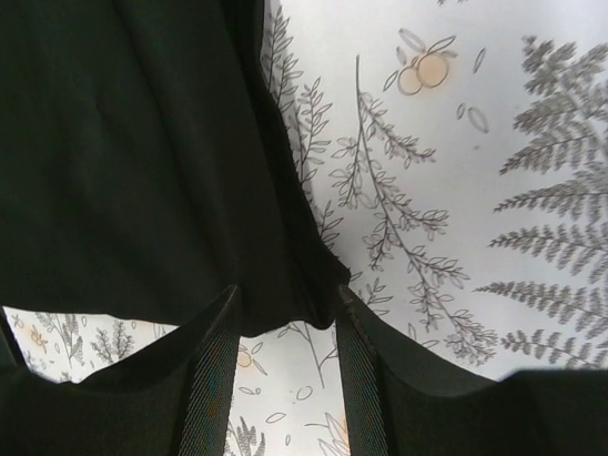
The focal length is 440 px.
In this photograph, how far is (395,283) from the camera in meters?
0.169

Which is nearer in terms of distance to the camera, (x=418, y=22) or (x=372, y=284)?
(x=418, y=22)

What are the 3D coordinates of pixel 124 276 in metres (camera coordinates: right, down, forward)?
(-0.079, 0.022, 0.190)

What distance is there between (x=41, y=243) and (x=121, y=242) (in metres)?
0.045

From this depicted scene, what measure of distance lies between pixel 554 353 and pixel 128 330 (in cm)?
20.0

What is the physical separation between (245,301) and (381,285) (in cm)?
5.3

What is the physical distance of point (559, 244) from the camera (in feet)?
0.477

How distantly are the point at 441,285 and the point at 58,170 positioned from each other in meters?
0.164

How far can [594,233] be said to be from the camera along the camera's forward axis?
14.1 cm

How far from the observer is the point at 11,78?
6.91 inches

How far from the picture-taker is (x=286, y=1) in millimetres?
152

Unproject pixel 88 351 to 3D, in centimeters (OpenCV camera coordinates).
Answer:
(-12.7, 7.2, 24.9)

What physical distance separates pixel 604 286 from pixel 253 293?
120mm

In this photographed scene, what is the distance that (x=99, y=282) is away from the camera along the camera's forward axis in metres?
0.196

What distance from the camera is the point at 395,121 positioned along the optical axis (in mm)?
152

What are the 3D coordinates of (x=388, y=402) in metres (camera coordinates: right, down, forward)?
(0.013, 0.027, 0.066)

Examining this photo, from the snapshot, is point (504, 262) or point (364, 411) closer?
point (364, 411)

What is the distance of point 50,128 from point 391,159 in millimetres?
138

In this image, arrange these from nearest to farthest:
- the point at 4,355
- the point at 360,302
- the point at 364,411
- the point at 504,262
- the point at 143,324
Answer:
the point at 364,411 < the point at 360,302 < the point at 504,262 < the point at 143,324 < the point at 4,355

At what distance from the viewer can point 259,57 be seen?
15.3 cm

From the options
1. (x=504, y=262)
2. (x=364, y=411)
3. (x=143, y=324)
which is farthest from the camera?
(x=143, y=324)

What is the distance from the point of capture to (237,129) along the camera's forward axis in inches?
5.88

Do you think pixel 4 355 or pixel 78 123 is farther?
pixel 4 355
